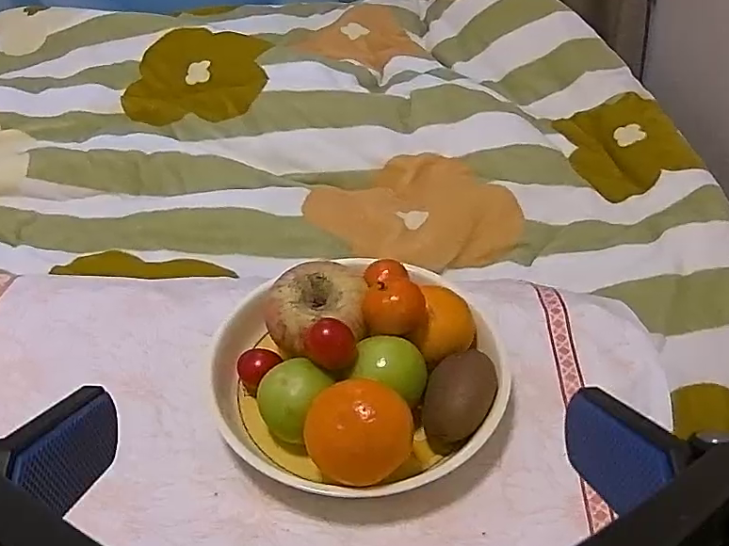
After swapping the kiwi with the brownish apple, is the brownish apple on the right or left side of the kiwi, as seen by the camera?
Right.
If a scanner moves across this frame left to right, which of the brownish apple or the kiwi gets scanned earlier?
The brownish apple.
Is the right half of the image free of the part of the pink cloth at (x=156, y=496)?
Yes.
